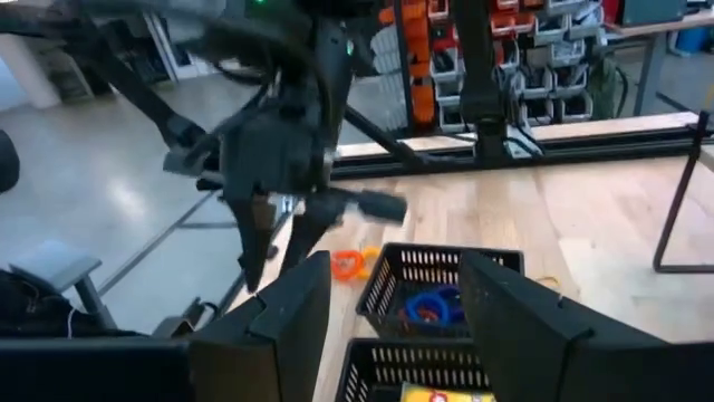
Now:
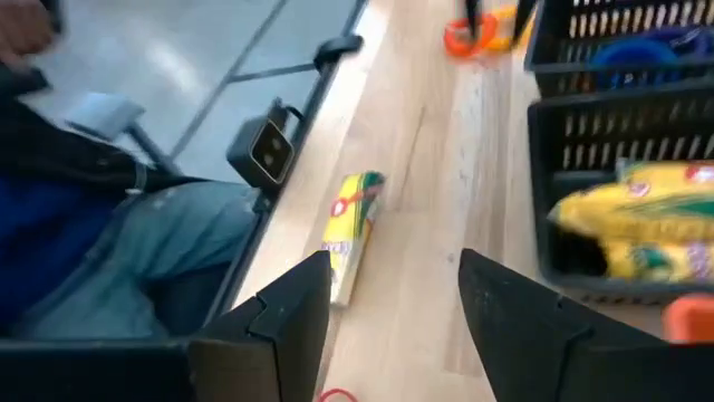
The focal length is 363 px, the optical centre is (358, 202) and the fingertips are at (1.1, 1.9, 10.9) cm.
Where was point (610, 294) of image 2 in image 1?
out of view
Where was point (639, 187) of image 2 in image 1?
out of view
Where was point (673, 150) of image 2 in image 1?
[444, 377]
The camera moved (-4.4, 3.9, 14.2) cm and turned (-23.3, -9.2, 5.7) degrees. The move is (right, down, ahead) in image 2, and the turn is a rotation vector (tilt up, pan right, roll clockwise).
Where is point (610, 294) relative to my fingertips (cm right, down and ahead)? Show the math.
Match in image 1: out of view, so can't triangulate
Depth ≈ 14.3 cm
Right of the camera ≈ 10.1 cm
Down from the camera ≈ 3.7 cm
Offset = (right, down, depth) − fingertips = (10.1, 3.7, 14.3) − (1.1, 1.9, 10.9) = (9.0, 1.8, 3.4) cm
Between the fingers? no
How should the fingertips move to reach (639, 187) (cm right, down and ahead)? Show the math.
Match in image 1: out of view, so can't triangulate
Depth ≈ 16.6 cm
Right of the camera ≈ 13.0 cm
Down from the camera ≈ -0.7 cm
Offset = (right, down, depth) − fingertips = (13.0, -0.7, 16.6) − (1.1, 1.9, 10.9) = (11.9, -2.6, 5.7) cm
Between the fingers? no
